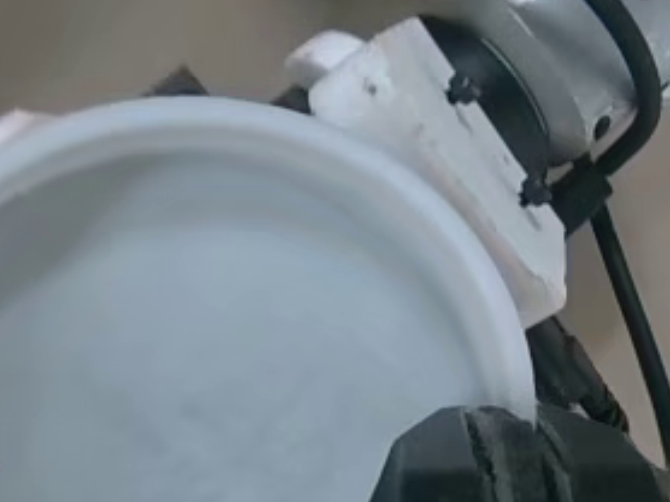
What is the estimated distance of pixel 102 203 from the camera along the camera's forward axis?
10.4cm

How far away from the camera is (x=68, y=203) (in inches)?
4.03

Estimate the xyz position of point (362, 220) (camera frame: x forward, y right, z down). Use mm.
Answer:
(103, 3, -3)

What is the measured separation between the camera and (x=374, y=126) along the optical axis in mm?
138

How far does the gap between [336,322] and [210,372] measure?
0.016 metres

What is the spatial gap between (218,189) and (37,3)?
0.451 feet

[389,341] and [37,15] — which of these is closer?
[389,341]

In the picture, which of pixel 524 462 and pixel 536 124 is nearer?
pixel 524 462

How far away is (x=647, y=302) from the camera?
0.276 m

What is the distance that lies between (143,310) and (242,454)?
0.020 m

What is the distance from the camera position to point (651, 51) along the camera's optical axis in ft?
0.626

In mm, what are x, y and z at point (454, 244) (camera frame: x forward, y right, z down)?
(98, 12, -1)

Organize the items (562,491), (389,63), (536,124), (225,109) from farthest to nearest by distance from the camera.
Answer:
(536,124), (389,63), (225,109), (562,491)

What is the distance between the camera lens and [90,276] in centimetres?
10.7

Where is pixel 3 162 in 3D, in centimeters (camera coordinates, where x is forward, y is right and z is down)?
(9.4, -3.1, -0.8)

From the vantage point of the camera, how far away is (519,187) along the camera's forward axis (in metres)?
0.160

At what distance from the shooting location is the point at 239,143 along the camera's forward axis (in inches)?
3.91

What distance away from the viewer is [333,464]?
0.358ft

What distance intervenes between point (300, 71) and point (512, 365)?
0.310 ft

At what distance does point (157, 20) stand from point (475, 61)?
80 mm

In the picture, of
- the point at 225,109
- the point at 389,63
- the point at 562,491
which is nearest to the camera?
the point at 562,491

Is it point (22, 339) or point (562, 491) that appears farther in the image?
point (22, 339)
